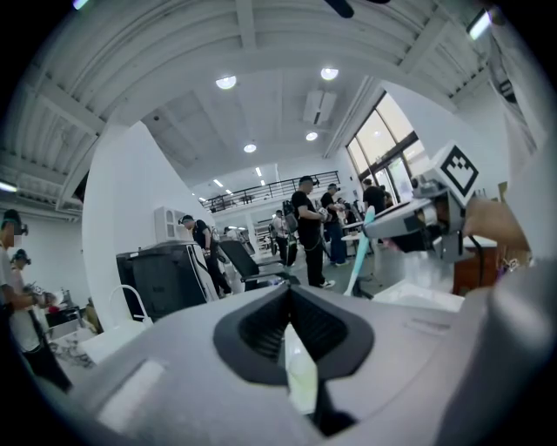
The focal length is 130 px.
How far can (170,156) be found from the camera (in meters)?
4.74

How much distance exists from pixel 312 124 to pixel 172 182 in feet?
18.72

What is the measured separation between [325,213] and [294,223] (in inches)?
17.37

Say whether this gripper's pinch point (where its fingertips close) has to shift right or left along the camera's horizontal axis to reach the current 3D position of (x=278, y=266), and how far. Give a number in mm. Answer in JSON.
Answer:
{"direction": "left", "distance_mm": 80}

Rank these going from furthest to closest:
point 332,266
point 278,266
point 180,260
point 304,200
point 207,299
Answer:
1. point 332,266
2. point 304,200
3. point 278,266
4. point 207,299
5. point 180,260

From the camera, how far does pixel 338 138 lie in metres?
5.02

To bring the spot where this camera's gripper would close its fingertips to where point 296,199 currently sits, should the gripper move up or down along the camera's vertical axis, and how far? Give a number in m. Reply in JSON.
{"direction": "up", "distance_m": 0.342}

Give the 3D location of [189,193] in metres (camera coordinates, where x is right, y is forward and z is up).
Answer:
(-2.613, 3.110, 0.750)

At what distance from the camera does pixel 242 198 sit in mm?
5996

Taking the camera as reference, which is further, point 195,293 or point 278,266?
point 278,266

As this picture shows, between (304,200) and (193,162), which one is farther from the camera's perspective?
(193,162)

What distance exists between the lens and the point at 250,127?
4.76m

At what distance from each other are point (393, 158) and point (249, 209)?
5.72 metres

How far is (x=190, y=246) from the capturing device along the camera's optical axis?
3.624ft

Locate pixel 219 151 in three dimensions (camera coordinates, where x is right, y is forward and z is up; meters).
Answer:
(-3.109, 5.504, 3.364)

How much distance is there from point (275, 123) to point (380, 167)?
4501 mm

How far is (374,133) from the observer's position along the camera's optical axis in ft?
11.94

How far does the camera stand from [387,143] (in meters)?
3.25

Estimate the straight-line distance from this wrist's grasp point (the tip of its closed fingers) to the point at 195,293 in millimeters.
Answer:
1287

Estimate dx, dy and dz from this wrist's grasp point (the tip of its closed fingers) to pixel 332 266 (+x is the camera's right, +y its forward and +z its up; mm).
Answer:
(1001, 2514, -905)

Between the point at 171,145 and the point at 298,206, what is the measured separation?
6.59 metres

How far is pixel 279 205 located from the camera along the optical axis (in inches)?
222.60

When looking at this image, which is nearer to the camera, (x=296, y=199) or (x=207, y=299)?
(x=207, y=299)

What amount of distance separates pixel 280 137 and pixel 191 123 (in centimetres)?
389.0

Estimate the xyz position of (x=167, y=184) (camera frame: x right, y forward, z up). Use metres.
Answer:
(-2.597, 2.296, 0.820)

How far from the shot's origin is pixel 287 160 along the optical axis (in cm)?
626.4

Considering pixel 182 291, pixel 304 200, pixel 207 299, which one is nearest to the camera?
pixel 182 291
